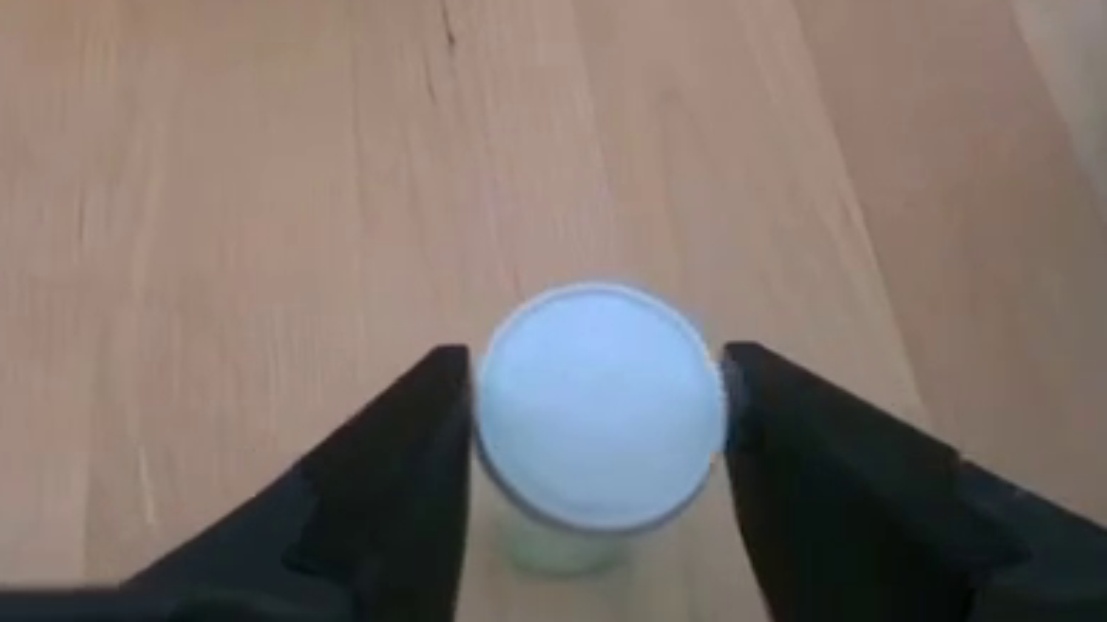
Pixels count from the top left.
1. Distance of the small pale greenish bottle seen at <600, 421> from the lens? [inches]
3.6 in.
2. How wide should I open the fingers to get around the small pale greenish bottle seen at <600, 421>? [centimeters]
2.6 cm.
